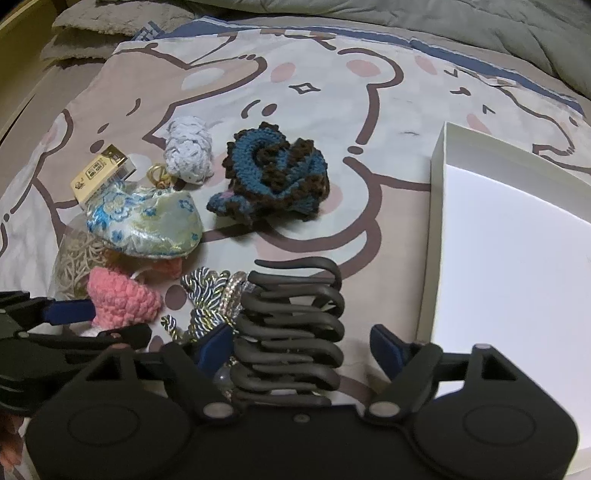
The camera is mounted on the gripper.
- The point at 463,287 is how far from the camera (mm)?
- 188 millimeters from the camera.
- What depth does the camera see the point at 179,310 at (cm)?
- It's roughly 19.7 centimeters from the lens.
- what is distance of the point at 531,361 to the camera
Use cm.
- About 15.3 centimeters from the camera.
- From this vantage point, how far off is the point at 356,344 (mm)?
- Roughly 179 millimeters.
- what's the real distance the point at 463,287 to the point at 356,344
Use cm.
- It's about 9.6 centimeters.
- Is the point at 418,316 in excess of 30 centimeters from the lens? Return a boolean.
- false
